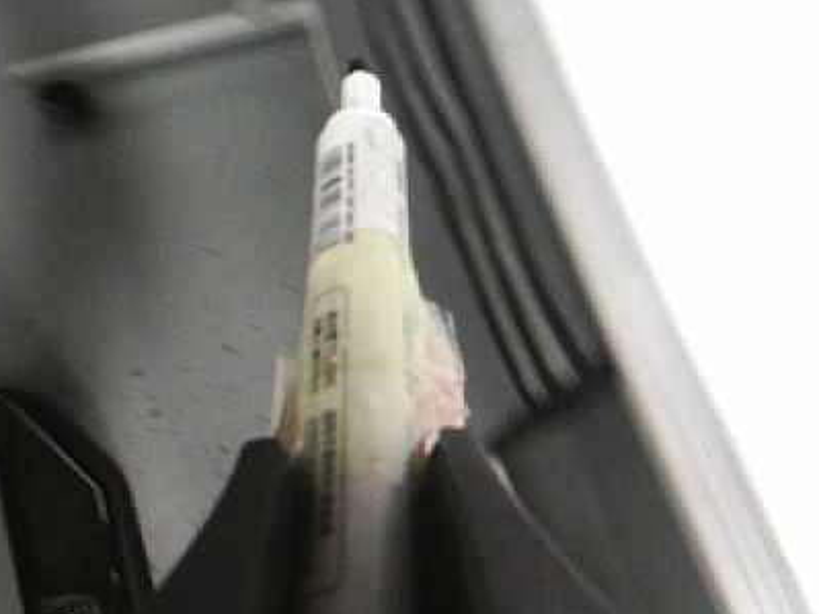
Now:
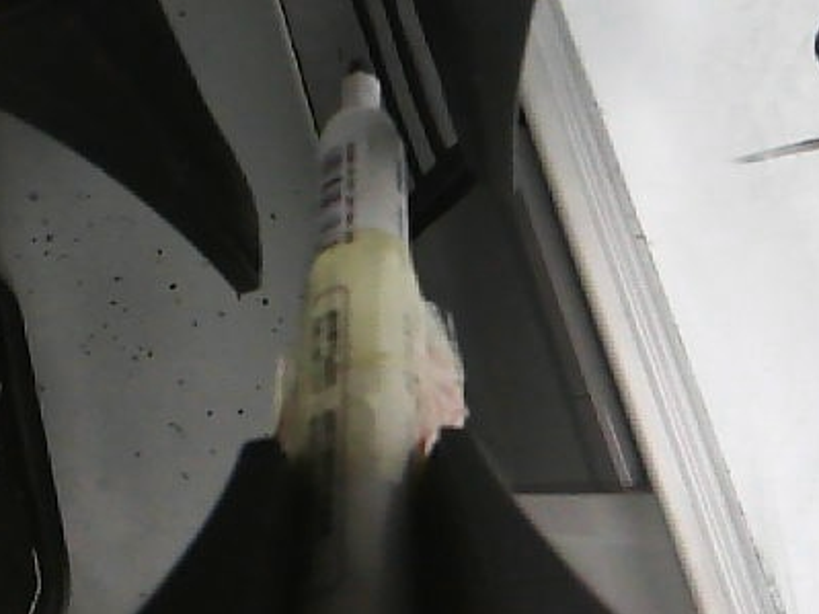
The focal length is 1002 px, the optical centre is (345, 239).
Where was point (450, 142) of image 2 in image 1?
[553, 375]
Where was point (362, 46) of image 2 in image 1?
[452, 261]
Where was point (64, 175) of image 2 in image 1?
[166, 350]
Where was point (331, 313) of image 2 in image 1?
moved
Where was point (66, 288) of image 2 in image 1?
[175, 464]
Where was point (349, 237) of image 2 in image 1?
moved
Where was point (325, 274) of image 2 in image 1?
moved
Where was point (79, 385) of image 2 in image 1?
hidden
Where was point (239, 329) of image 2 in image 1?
hidden
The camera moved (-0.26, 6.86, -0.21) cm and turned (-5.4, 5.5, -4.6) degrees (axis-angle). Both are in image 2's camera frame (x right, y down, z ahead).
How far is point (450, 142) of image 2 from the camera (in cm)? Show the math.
Match in image 1: (553, 375)
Lens distortion: small
Without the rotation = (553, 375) rotated by (5.4, -5.5, 4.6) degrees = (445, 291)
Shift in y = 291 - 142 = 149 px
Pixels from centre = 291 - 239 = 52 px
Depth = (focal length * move down - pixels from centre * move ahead) / shift = (1002 * 6.86 - 52 * (-0.21)) / 149 = (6873.72 - (-10.92)) / 149 = 6884.64 / 149 = 46.2 cm
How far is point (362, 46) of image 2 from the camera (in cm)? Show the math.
Match in image 1: (452, 261)
Lens distortion: small
Without the rotation = (452, 261) rotated by (5.4, -5.5, 4.6) degrees = (357, 171)
Shift in y = 171 - 46 = 125 px
Pixels from centre = 171 - 239 = -68 px
Depth = (focal length * move down - pixels from centre * move ahead) / shift = (1002 * 6.86 - (-68) * (-0.21)) / 125 = (6873.72 - 14.28) / 125 = 6859.44 / 125 = 54.9 cm
